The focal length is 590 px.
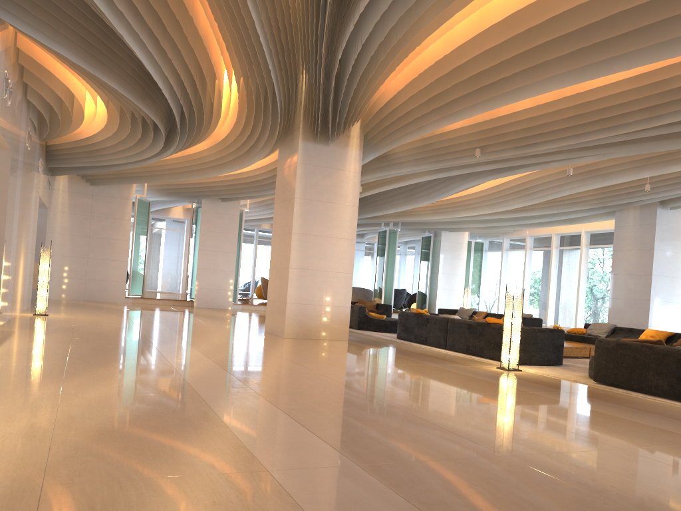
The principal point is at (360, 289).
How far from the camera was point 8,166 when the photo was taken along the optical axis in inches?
339

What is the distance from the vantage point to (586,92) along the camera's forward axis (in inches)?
326

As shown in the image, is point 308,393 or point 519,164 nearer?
point 308,393

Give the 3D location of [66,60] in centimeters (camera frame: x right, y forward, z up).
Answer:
(-399, 800, 311)

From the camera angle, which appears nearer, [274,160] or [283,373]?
[283,373]

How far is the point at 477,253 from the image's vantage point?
80.0 feet

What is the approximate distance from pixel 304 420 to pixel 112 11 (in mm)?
4772

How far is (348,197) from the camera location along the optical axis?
1089cm

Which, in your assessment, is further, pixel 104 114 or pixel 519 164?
pixel 104 114

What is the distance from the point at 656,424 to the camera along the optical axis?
197 inches

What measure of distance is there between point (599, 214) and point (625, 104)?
9340mm

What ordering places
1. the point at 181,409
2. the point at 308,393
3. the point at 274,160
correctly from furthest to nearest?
the point at 274,160, the point at 308,393, the point at 181,409

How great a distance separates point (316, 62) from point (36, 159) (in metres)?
7.67

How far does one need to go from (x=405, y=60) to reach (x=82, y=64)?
4.18m

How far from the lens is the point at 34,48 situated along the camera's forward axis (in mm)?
8519

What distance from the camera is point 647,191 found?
1248cm

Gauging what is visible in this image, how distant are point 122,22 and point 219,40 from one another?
5.25 ft

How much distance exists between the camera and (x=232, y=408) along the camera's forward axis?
4374 millimetres

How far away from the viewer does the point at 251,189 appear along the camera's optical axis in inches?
676

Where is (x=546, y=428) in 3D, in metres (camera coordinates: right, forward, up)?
(1.42, 4.50, -1.06)

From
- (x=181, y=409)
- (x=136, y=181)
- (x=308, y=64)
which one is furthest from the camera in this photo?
(x=136, y=181)

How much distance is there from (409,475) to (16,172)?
9039mm

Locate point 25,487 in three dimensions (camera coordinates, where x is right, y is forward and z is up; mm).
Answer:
(-1422, 2500, -838)
